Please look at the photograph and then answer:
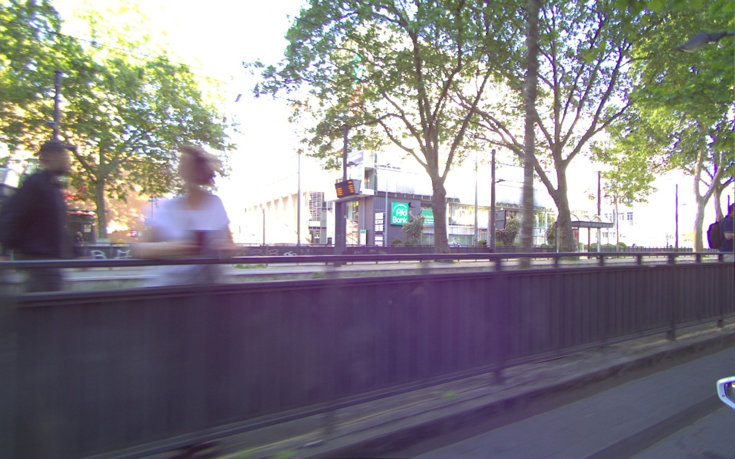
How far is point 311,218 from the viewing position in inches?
2606

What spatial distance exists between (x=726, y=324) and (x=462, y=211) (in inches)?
2155

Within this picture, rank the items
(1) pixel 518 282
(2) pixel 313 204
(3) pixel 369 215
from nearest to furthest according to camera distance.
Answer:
(1) pixel 518 282
(3) pixel 369 215
(2) pixel 313 204

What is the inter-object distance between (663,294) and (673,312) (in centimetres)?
33

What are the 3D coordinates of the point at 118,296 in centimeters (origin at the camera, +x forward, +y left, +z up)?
(795, 531, -130)

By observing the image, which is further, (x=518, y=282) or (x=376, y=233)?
(x=376, y=233)

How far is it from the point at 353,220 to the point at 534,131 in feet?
150

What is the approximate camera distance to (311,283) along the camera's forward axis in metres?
10.7

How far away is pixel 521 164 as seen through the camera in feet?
12.7

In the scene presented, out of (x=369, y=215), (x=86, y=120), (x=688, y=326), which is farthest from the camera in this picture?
(x=369, y=215)

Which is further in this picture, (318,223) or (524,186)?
(318,223)

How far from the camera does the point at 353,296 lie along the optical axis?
8.98 m

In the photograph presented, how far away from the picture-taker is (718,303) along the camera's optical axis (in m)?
5.02

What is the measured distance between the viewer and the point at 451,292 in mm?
9638

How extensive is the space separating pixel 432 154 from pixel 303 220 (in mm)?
49511

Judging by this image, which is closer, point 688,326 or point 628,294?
point 628,294

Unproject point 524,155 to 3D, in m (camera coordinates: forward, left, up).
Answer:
(3.86, -1.58, 0.76)

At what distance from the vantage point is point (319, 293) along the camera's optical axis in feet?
28.8

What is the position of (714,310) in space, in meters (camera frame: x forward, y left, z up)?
(4.95, -4.51, -0.99)

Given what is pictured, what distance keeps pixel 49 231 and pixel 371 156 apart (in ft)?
159

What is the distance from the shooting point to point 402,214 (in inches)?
1849

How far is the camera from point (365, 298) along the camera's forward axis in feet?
29.3

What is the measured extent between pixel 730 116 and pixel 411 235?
1317 inches
